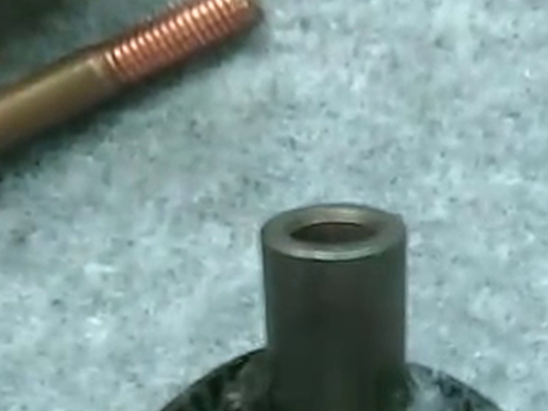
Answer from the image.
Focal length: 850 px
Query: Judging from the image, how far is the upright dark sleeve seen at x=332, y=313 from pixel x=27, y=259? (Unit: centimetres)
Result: 8.0 cm
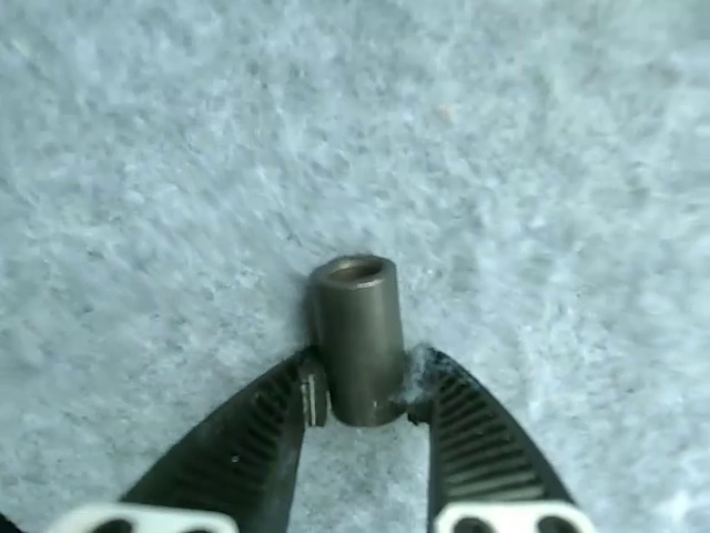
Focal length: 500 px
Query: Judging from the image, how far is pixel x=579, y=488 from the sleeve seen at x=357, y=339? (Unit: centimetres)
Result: 8.0 cm
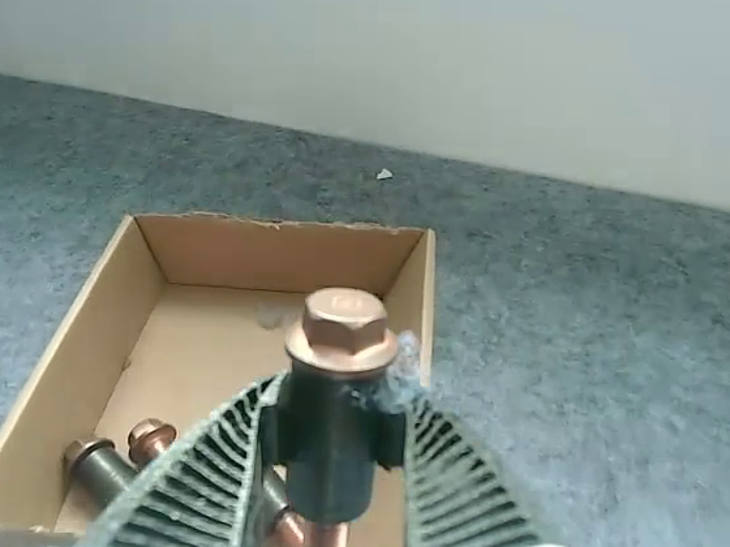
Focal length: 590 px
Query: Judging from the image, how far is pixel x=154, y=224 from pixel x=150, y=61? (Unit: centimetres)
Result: 21.2 cm
